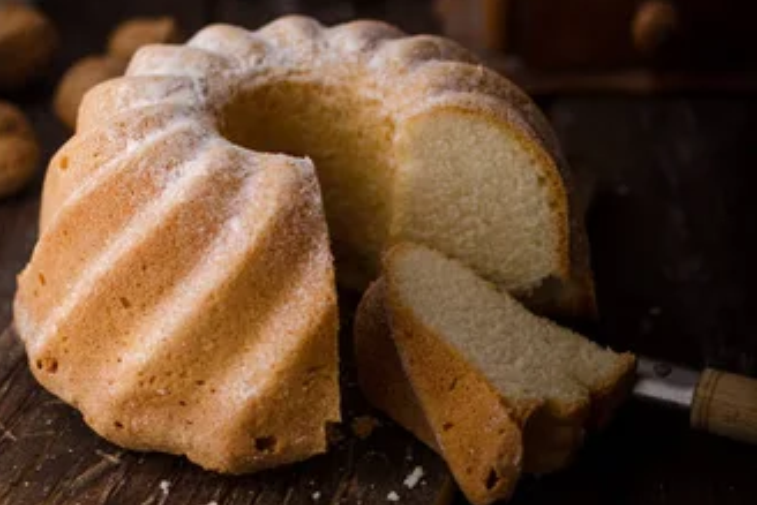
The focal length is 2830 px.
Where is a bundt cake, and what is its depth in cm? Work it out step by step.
Position in the image: (271, 227)
Opposite edges: (26, 347), (525, 98)
Span in pixels = sqrt((525 - 26)**2 + (347 - 98)**2) = 558 px
Actual span ~ 19.6 cm
Distance from the camera = focal length * actual span / span in pixels = 2830 * 19.6 / 558 = 99.4 cm
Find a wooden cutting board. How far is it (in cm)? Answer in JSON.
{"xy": [160, 501], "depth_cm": 97.6}
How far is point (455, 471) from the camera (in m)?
0.98
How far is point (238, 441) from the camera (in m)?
0.97
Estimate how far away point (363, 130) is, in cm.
104.4
